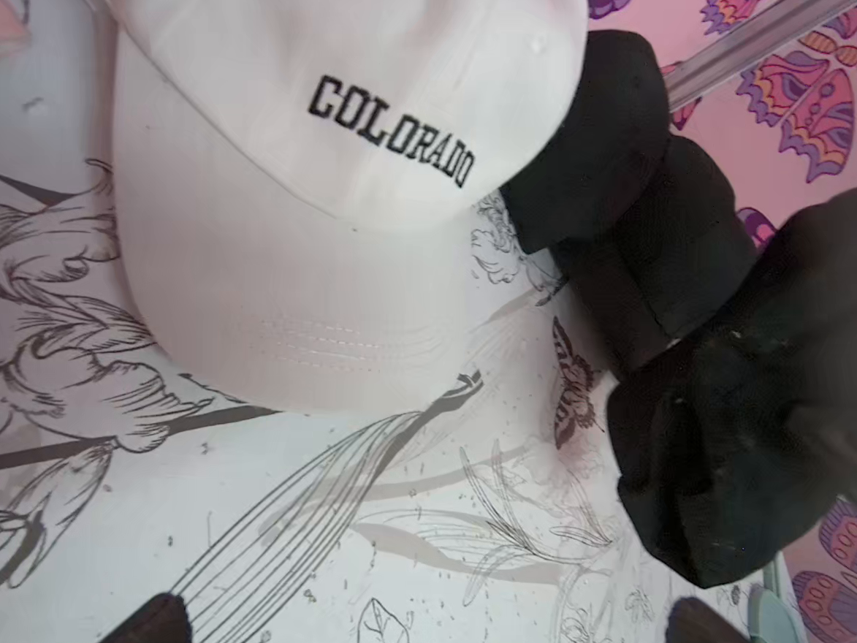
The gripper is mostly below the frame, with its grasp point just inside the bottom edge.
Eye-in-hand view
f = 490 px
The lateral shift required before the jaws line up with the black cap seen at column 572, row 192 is 9.7 centimeters right.
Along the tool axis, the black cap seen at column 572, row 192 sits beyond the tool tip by 27.9 centimeters.
